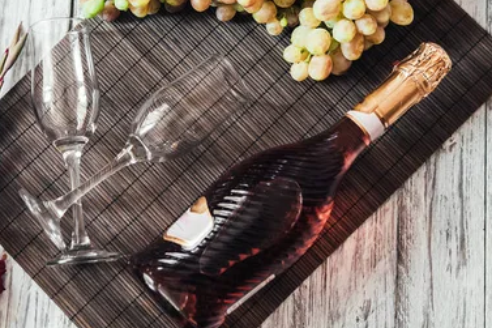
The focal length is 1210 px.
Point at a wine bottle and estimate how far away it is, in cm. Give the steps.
Position in the image: (272, 208)
Edges: (159, 305), (444, 51)
Span in pixels = √((444 − 159)² + (305 − 51)²) = 382 px
Real span ≈ 30.5 cm
Distance = focal length × real span ÷ span in pixels = 1210 × 30.5 ÷ 382 = 96.6 cm
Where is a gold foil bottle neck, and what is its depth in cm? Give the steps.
Position in the image: (407, 84)
Edges: (364, 113), (444, 51)
Span in pixels = √((444 − 364)² + (113 − 51)²) = 101 px
Real span ≈ 7.8 cm
Distance = focal length × real span ÷ span in pixels = 1210 × 7.8 ÷ 101 = 93.4 cm
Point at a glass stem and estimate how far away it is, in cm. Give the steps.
Position in the image: (77, 205)
Edges: (72, 150), (80, 247)
Span in pixels = √((80 − 72)² + (247 − 150)²) = 97 px
Real span ≈ 8.0 cm
Distance = focal length × real span ÷ span in pixels = 1210 × 8.0 ÷ 97 = 99.8 cm
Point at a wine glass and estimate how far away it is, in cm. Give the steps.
Position in the image: (65, 114)
Edges: (58, 20), (78, 263)
Span in pixels = √((78 − 58)² + (263 − 20)²) = 244 px
Real span ≈ 19.6 cm
Distance = focal length × real span ÷ span in pixels = 1210 × 19.6 ÷ 244 = 97.2 cm
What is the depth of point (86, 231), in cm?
103.1
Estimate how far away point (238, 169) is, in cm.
101.4
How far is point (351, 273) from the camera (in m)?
1.043
